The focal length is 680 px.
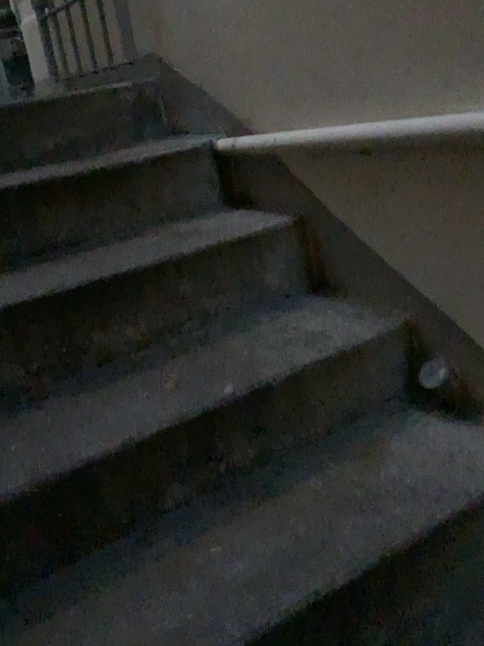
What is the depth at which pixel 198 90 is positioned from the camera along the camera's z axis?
186cm

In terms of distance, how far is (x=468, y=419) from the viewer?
1356 mm

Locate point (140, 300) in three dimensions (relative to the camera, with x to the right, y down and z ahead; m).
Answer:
(-0.21, -0.05, 1.41)

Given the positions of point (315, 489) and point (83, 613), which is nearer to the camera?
point (83, 613)

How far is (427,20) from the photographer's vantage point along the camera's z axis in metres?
1.13

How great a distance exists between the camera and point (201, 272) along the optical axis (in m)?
1.48

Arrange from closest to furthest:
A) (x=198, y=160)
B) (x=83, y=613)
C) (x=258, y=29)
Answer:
(x=83, y=613) → (x=258, y=29) → (x=198, y=160)

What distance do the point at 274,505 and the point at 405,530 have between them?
0.72ft

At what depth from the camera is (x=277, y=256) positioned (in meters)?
1.59

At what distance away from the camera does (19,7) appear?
9.19ft

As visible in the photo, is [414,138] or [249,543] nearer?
[249,543]

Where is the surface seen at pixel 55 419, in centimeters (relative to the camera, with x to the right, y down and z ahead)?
(-33, 17, 118)

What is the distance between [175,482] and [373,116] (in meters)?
0.78

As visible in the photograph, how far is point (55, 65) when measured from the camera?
2.61 metres

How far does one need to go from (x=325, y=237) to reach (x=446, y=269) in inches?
14.7

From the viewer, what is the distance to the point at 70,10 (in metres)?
2.38

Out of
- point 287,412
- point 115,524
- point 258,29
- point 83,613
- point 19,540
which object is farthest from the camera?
point 258,29

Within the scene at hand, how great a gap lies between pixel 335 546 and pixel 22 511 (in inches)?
18.9

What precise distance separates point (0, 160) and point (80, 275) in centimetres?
63

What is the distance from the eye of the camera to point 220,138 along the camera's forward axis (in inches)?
67.0

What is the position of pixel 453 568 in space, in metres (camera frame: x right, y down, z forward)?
(0.35, 0.41, 1.15)

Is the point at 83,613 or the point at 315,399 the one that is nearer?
the point at 83,613

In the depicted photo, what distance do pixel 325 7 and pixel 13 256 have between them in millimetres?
854
